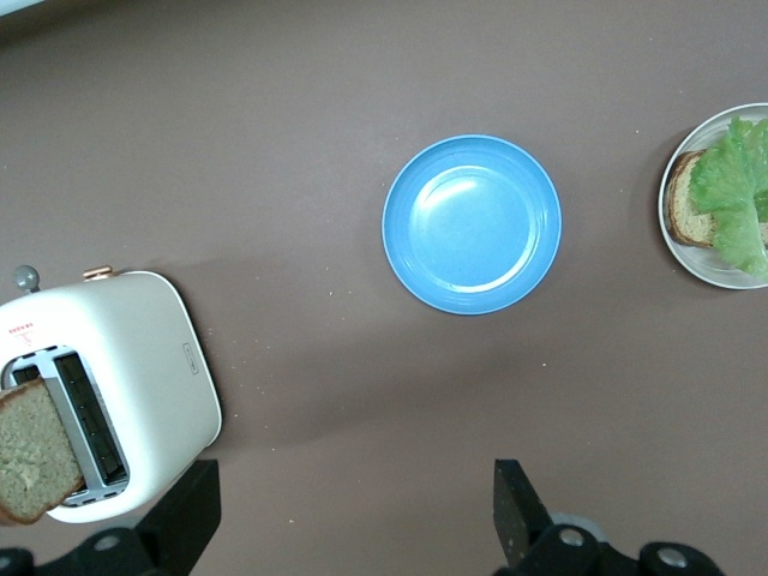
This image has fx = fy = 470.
[request] Question for the scene: gripper goes 0.57 meters ahead in its facing direction — is the toaster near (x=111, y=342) still beyond it? Answer yes or no.
[reply] No
[request] Distance between end-effector fingertips and the bread slice near (x=41, y=473)? A rough figure will do. Tell me briefly.
[reply] I estimate 0.38 meters.
[request] To aim the TCP right at the blue plate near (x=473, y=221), is that up or down in the image? Tell me briefly.
[reply] Up from the camera's view.
[request] How far should you strafe to line up with the toaster? A rough figure will do. Tell me briefly.
[reply] Looks like 0.24 meters left.
[request] Would the blue plate remain out ahead of the end effector after it moves 0.16 meters forward? Answer yes or no.
[reply] Yes
